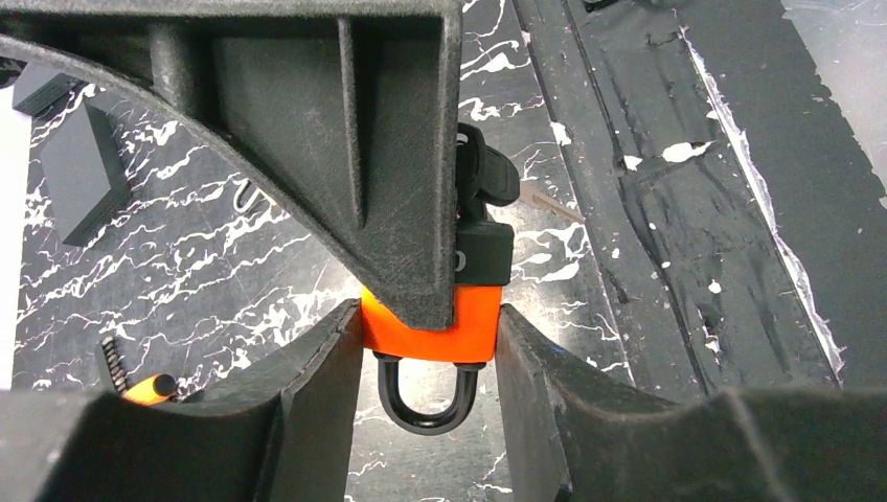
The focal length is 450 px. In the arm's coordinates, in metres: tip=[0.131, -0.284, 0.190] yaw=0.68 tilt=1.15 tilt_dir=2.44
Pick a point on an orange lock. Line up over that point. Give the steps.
Orange lock: pixel (463, 344)
Spot straight below the gripper: (428, 309)
Gap right in the picture ~ 0.016 m
Gap up in the picture ~ -0.012 m
Picture right, in the arm's axes = (cos(yaw), sin(yaw)) = (cos(0.68), sin(0.68)) = (0.778, 0.629)
Picture up, in the arm's axes = (-sin(yaw), cos(yaw)) = (-0.629, 0.778)
Move = gap right * picture right + gap up * picture up = 0.016 * (0.778, 0.629) + (-0.012) * (-0.629, 0.778) = (0.020, 0.001) m
Target = tip + move = (0.131, -0.284) + (0.020, 0.001) = (0.151, -0.283) m
Distance to move = sqrt(0.020**2 + 0.001**2) = 0.02002 m
Lined up to begin with (within 0.02 m)? 0.02002 >= 0.02, so no
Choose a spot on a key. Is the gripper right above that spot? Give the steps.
Key: pixel (530, 198)
Spot straight below the gripper: (428, 309)
Gap right in the picture ~ 0.004 m
Gap up in the picture ~ 0.096 m
Picture right, in the arm's axes = (cos(yaw), sin(yaw)) = (cos(0.68), sin(0.68)) = (0.778, 0.629)
Picture up, in the arm's axes = (-sin(yaw), cos(yaw)) = (-0.629, 0.778)
Move = gap right * picture right + gap up * picture up = 0.004 * (0.778, 0.629) + 0.096 * (-0.629, 0.778) = (-0.057, 0.077) m
Target = tip + move = (0.131, -0.284) + (-0.057, 0.077) = (0.074, -0.207) m
Distance to move = sqrt((-0.057)**2 + 0.077**2) = 0.096 m
Lined up (within 0.02 m)? 0.096 >= 0.02, so no
